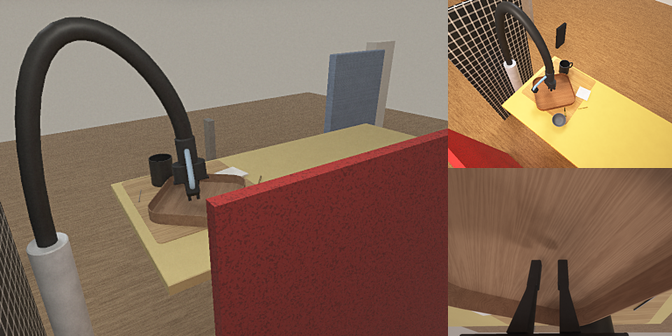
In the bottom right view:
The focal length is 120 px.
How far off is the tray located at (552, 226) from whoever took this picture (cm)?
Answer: Looks like 10.7 cm.
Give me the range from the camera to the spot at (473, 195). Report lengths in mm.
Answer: It's roughly 91 mm from the lens.
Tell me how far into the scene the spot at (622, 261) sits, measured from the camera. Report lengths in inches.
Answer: Looks like 5.2 in.
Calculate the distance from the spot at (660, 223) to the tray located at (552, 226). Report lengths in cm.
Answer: Just about 8.8 cm.
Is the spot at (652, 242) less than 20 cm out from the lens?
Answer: Yes
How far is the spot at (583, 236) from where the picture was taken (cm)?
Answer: The spot at (583, 236) sits about 11.3 cm away.
